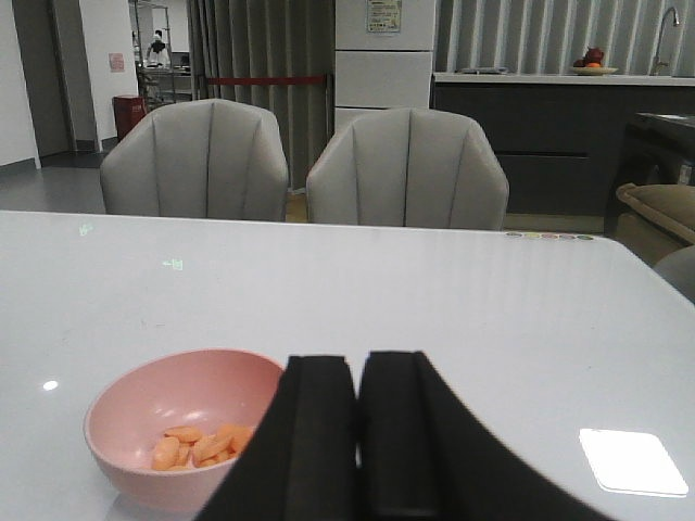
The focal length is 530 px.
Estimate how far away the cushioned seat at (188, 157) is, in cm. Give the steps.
True span ≈ 43.9 cm
Opposite edges: (109, 155), (285, 161)
Span in pixels = sqrt((285 - 109)^2 + (161 - 155)^2) = 176 px
Depth = focal length * true span / span in pixels = 530 * 43.9 / 176 = 132.2 cm
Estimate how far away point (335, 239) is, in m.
0.86
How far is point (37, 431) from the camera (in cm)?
41.4
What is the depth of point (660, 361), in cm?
52.8
